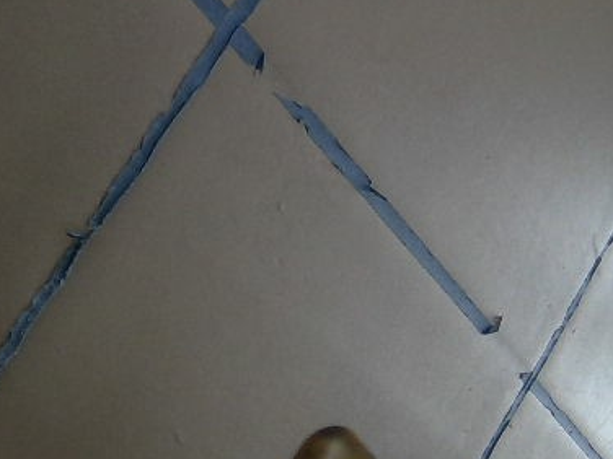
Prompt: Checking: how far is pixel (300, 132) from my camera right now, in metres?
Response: Its depth is about 0.372 m.

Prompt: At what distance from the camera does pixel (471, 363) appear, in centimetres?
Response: Around 52.9 cm.

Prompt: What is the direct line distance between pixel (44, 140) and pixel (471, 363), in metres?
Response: Estimated: 0.349 m.

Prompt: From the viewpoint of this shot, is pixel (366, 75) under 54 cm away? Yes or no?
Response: Yes

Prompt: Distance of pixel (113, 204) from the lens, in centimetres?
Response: Roughly 31.0 cm from the viewpoint.

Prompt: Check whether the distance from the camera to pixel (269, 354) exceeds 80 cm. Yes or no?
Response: No

